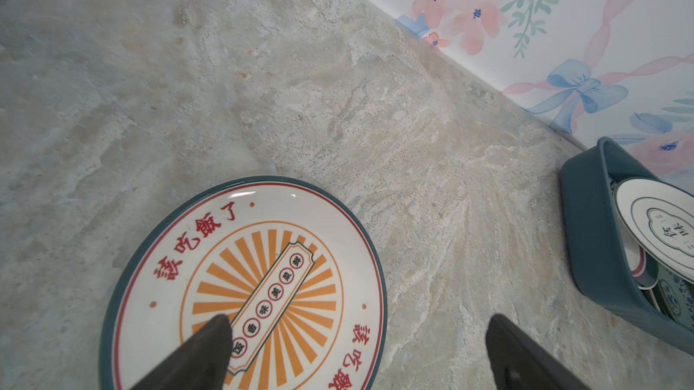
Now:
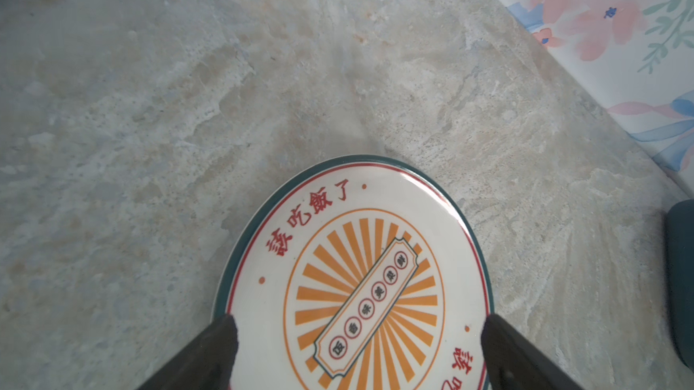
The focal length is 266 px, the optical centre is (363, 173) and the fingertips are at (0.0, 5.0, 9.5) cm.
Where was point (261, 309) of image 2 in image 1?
[154, 330]
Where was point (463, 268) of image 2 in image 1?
[356, 257]
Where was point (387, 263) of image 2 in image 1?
[283, 266]
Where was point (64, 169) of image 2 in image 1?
out of view
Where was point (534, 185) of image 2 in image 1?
[428, 172]
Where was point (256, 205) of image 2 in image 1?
[141, 241]
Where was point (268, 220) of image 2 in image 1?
[152, 251]
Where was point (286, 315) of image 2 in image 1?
[182, 330]
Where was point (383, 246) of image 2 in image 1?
[278, 252]
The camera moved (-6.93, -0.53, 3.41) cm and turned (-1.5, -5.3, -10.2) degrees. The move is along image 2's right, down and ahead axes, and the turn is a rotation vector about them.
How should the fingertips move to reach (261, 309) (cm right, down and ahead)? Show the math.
Same point in image 1: (154, 330)
Lens distortion: small
Corrected for the turn = (154, 330) rotated by (1.5, 5.3, 10.2) degrees = (172, 277)
Parallax in x = 172 - 261 = -89 px
Pixels from centre = 172 - 363 = -191 px
Depth = (focal length × move right - pixels from centre × move ahead) / parallax = (266 × (-6.93) - (-191) × 3.41) / (-89) = (-1843.38 - (-651.31)) / (-89) = -1192.07 / (-89) = 13.4 cm
Right of the camera ≈ -5.1 cm
Down from the camera ≈ 6.4 cm
Offset = (right, down, depth) - fingertips = (-5.1, 6.4, 13.4) - (0.0, 5.0, 9.5) = (-5.1, 1.4, 3.9) cm
If I closed now, would that point be between the fingertips? no
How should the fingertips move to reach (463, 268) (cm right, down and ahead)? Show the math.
Same point in image 1: (356, 257)
Lens distortion: small
Corrected for the turn = (356, 257) rotated by (1.5, 5.3, 10.2) degrees = (366, 249)
Parallax in x = 366 - 463 = -97 px
Pixels from centre = 366 - 363 = 3 px
Depth = (focal length × move right - pixels from centre × move ahead) / parallax = (266 × (-6.93) - 3 × 3.41) / (-97) = (-1843.38 - 10.23) / (-97) = -1853.61 / (-97) = 19.1 cm
Right of the camera ≈ 7.2 cm
Down from the camera ≈ 6.4 cm
Offset = (right, down, depth) - fingertips = (7.2, 6.4, 19.1) - (0.0, 5.0, 9.5) = (7.2, 1.4, 9.6) cm
If I closed now, would that point be between the fingertips? no
